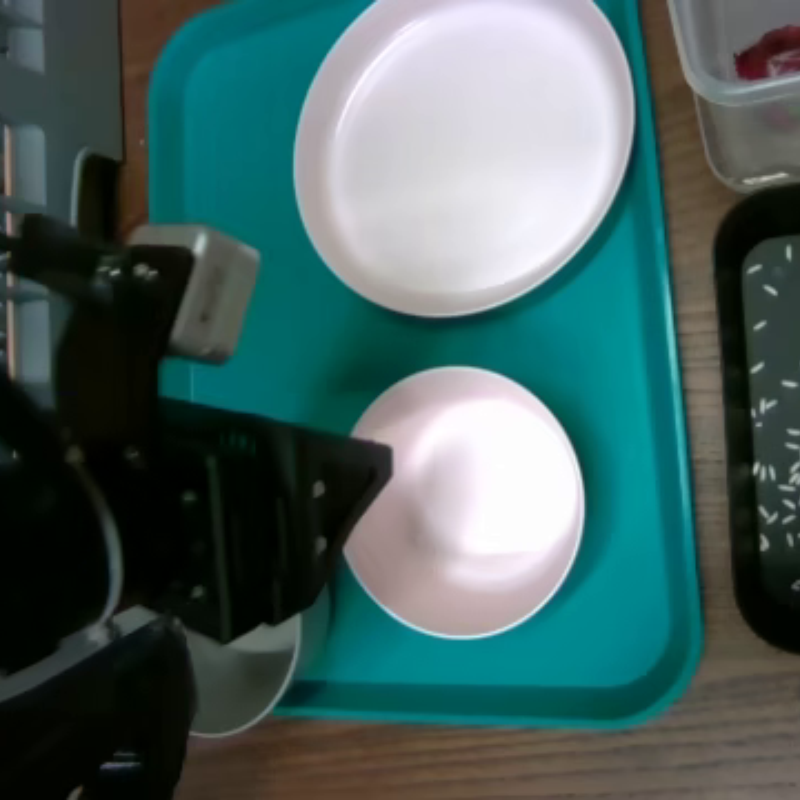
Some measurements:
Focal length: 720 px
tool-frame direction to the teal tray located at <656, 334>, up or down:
down
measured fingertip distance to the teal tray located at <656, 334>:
10.4 in
